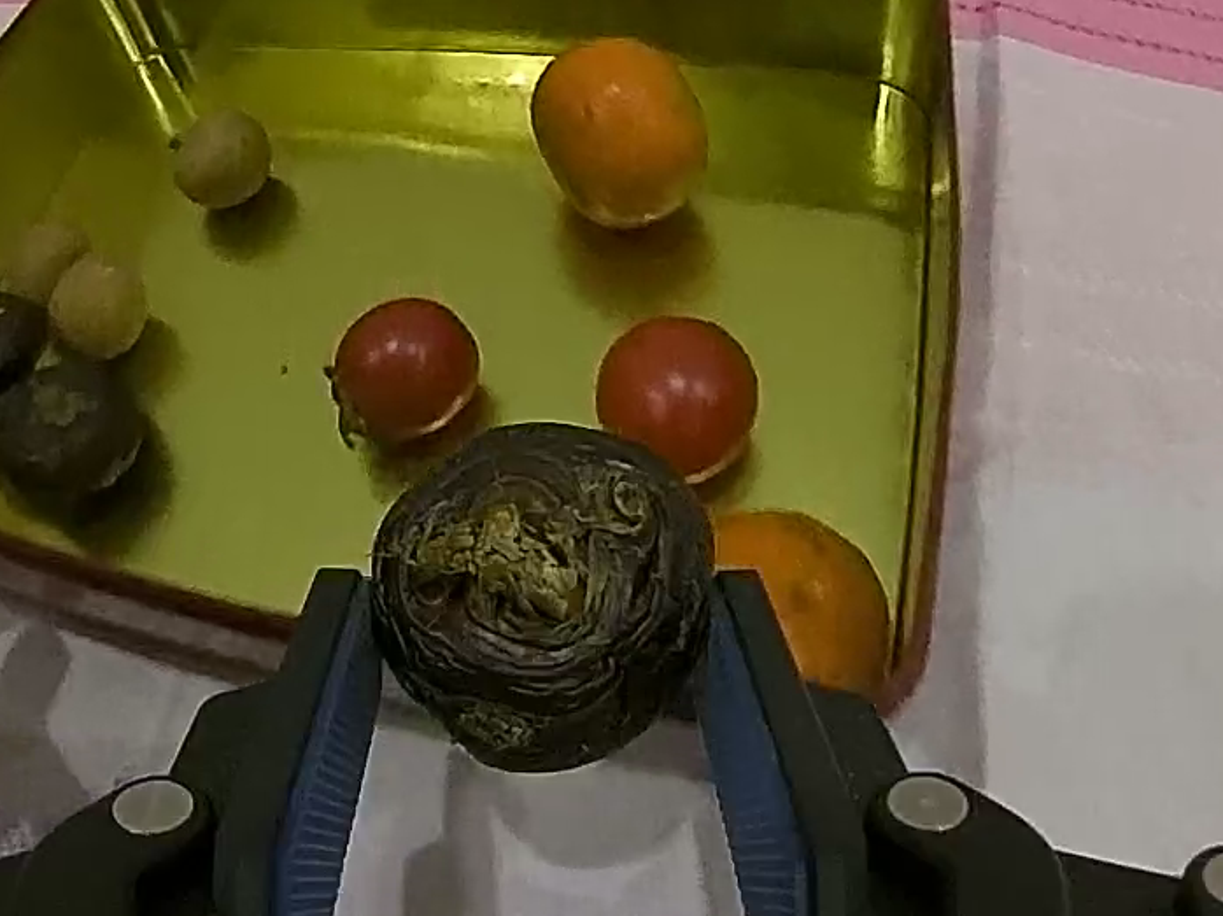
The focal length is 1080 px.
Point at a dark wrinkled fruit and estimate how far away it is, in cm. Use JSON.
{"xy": [537, 617], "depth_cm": 10.7}
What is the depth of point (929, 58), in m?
0.227
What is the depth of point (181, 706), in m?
0.201
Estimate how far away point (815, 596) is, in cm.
16.1
